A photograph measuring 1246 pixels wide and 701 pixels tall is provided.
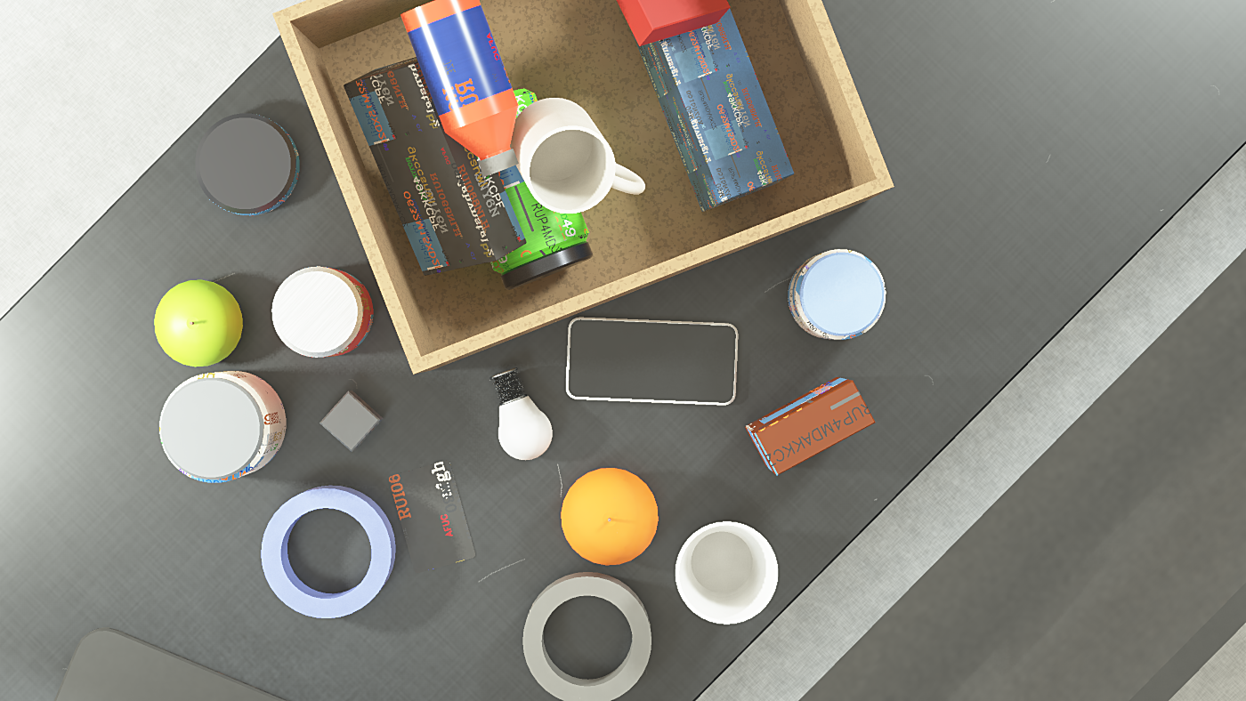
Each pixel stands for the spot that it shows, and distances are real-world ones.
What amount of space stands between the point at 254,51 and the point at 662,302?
978 mm

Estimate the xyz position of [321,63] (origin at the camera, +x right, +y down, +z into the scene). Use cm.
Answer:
(-25.2, -24.0, 242.2)

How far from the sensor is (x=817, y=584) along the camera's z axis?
10.768 ft

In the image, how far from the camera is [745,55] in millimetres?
2385

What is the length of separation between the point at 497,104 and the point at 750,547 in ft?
1.471

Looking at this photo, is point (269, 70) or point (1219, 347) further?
point (1219, 347)

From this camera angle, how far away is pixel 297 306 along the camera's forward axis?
2.351 meters

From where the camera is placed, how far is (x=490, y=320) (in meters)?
2.458

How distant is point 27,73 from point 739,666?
1051 mm

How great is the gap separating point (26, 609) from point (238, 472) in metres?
0.264

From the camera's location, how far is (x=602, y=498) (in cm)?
239.0

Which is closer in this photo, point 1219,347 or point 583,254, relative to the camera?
point 583,254

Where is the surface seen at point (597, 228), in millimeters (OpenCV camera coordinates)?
(-22, -104, 2458)

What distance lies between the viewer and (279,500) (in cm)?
246.2

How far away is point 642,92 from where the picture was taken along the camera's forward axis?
8.061ft

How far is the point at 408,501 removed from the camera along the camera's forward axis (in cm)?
246.1

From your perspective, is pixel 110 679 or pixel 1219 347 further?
pixel 1219 347

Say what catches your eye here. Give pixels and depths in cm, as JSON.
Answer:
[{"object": "box", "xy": [432, 173], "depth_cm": 235.6}, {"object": "phone", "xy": [651, 361], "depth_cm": 245.3}]
